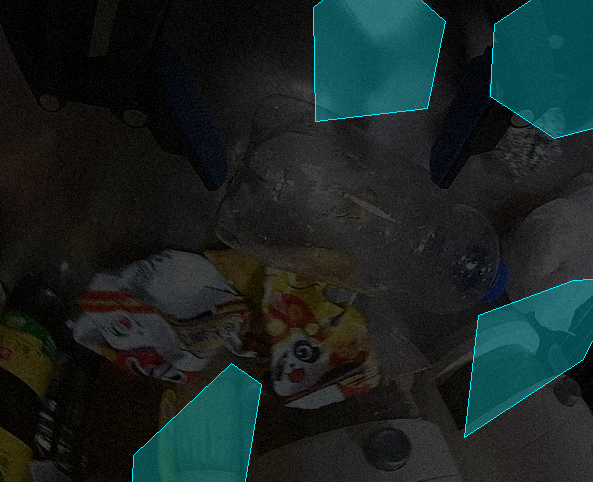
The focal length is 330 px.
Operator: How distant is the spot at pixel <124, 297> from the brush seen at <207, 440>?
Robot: 13.8 centimetres.
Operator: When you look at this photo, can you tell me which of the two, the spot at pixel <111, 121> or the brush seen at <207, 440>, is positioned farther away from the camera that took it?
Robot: The brush seen at <207, 440>.
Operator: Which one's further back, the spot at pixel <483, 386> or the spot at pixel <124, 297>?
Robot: The spot at pixel <483, 386>.
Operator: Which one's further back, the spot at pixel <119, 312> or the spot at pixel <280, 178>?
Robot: The spot at pixel <119, 312>.
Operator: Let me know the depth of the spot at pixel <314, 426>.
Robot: 17.7 centimetres.
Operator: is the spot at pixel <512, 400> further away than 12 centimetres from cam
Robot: Yes.
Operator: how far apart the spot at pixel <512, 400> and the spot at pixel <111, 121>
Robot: 32.2 centimetres.
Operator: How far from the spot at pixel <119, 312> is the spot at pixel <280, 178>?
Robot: 9.0 centimetres.
